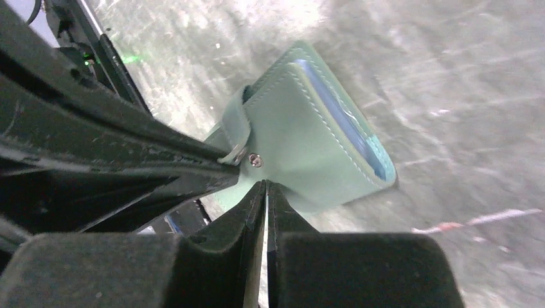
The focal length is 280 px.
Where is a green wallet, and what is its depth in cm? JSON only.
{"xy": [294, 131], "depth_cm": 13.1}
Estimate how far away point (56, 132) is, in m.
0.07
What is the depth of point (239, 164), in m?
0.16
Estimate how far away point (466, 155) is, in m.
0.11
